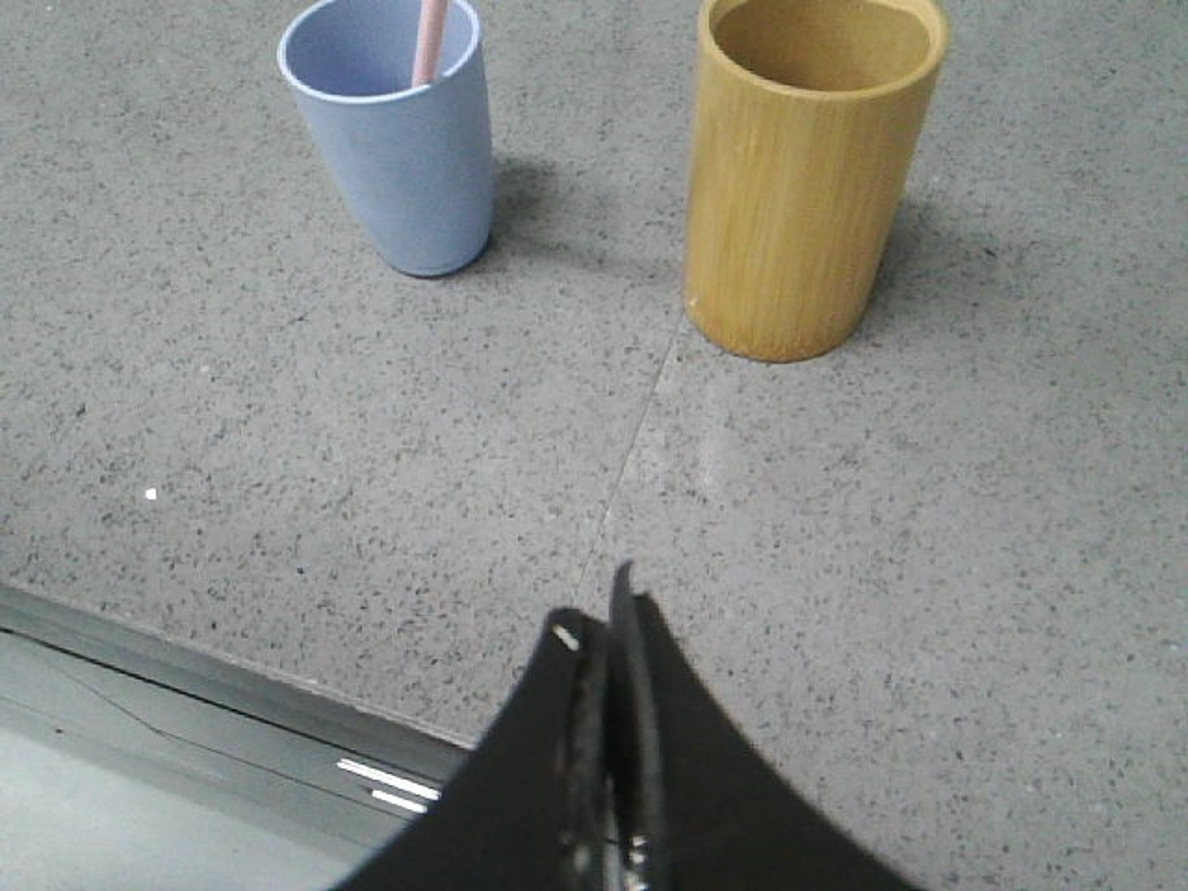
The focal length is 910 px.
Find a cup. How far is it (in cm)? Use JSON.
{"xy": [756, 279], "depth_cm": 35.3}
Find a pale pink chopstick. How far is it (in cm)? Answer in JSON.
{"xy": [431, 38], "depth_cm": 32.6}
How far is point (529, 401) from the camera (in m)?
0.386
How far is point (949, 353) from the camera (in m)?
0.388
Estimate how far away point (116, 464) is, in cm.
37.9
